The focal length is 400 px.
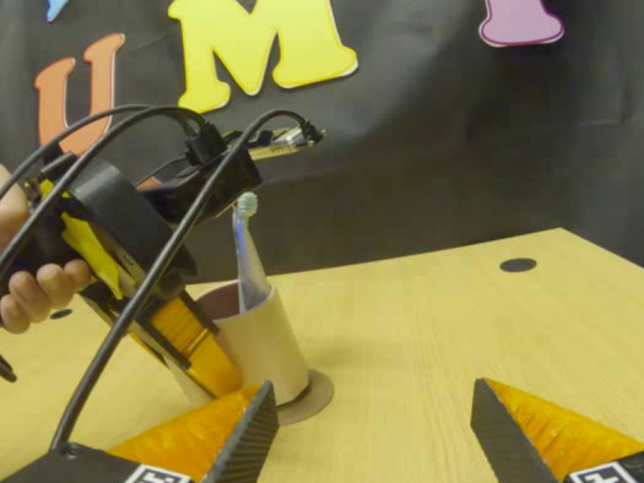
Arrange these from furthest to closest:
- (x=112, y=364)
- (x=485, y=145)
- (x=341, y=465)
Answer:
(x=485, y=145), (x=112, y=364), (x=341, y=465)

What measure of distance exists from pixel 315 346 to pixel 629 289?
371 millimetres

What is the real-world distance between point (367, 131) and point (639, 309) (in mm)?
501

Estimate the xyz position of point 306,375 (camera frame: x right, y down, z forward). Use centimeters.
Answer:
(-1.7, 13.2, 32.4)

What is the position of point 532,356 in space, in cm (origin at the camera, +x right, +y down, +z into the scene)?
(18.4, 12.1, 30.1)

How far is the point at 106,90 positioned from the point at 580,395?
1021 mm

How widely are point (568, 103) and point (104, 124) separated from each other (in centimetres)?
93.3

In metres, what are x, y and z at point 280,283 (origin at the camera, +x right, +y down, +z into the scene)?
(-0.074, 0.084, 0.681)

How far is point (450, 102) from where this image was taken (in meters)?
0.572

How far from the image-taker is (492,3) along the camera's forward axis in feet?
1.580

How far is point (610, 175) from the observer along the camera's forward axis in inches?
21.01

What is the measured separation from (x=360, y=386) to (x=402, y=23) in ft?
1.993

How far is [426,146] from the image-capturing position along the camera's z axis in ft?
1.999

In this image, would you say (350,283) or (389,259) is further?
(389,259)

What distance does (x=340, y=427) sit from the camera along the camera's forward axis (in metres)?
0.276

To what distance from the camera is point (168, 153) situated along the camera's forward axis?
0.720 metres

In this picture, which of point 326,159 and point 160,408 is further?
point 326,159

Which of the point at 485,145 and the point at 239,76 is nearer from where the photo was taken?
the point at 485,145

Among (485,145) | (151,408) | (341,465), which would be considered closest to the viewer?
(341,465)

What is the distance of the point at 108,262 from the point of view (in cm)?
21.3

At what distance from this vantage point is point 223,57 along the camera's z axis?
2.173ft

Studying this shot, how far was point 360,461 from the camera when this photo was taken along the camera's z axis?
0.232m

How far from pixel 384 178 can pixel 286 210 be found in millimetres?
185
